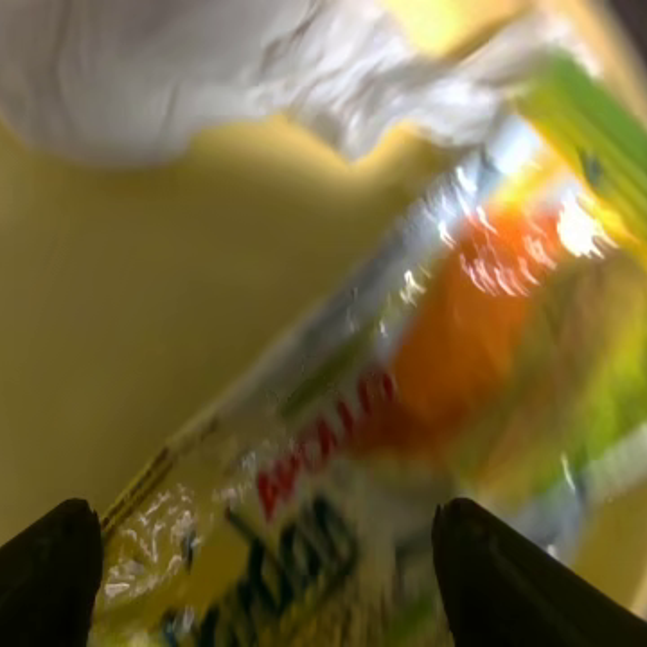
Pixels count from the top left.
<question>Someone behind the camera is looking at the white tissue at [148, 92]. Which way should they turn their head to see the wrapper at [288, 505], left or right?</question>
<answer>Right</answer>
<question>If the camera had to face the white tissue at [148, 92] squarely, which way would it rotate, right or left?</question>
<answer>Left</answer>
